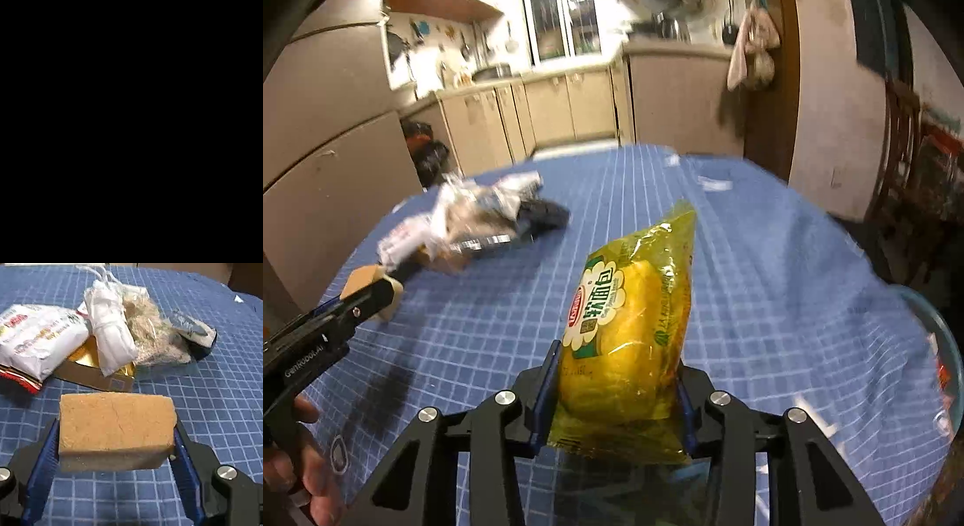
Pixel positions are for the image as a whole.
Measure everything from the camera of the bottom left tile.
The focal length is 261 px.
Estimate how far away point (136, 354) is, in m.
0.19
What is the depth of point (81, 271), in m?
0.41
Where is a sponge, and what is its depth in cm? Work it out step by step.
Position in the image: (115, 430)
Endpoints: (59, 430), (173, 432)
Span in the image = √((173 − 59)² + (432 − 430)²) = 114 px
Actual span ≈ 4.6 cm
Distance from the camera = focal length × actual span ÷ span in the image = 261 × 4.6 ÷ 114 = 10.5 cm
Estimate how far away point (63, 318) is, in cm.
20.8
